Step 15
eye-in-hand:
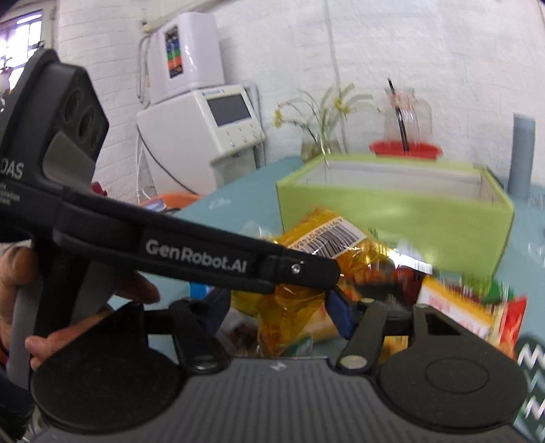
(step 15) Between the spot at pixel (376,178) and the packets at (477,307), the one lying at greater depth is the spot at pixel (376,178).
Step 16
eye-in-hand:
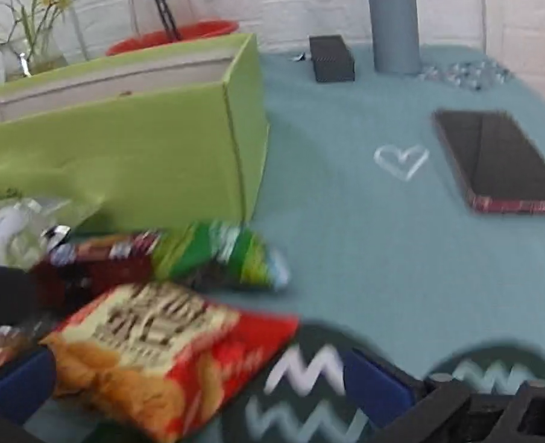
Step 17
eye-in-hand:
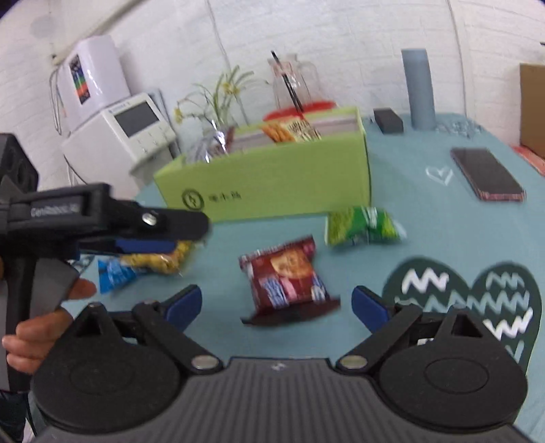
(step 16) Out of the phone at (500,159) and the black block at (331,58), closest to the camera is the phone.
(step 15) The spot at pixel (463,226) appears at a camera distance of 21.4 centimeters.
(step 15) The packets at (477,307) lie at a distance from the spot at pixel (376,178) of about 29.2 centimeters.
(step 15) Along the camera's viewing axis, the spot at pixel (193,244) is 8.0 centimeters out.
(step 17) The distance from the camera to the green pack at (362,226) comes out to 21.7 centimeters.
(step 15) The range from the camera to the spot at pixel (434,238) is 23.7 centimeters.
